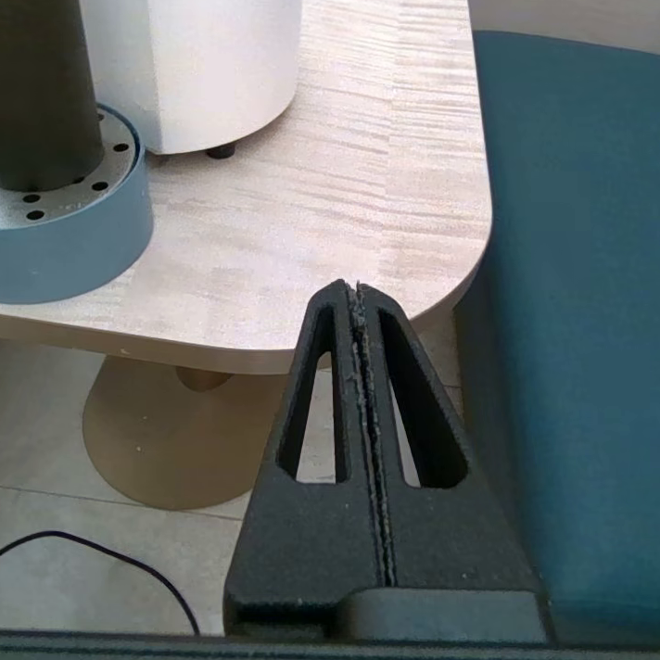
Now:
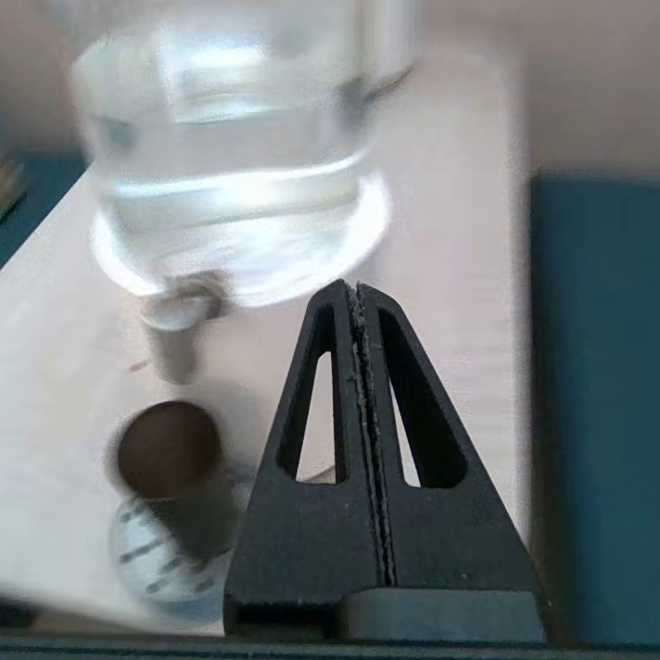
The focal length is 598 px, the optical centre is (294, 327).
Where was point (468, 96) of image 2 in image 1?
out of view
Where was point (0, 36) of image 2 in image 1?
out of view
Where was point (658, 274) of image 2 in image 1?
[580, 123]
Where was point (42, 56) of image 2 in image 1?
out of view
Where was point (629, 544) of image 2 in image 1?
[562, 358]
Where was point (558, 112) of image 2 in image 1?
out of view
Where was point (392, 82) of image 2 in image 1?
out of view
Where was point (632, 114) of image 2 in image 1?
out of view
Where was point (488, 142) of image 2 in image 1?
out of view
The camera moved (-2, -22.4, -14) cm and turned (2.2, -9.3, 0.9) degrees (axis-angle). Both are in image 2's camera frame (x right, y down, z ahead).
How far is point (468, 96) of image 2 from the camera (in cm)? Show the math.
Match in image 1: out of view, so can't triangulate
Depth by eye ≈ 97.9 cm
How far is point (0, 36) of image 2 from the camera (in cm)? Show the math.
Match in image 1: out of view, so can't triangulate
Depth by eye ≈ 147.0 cm
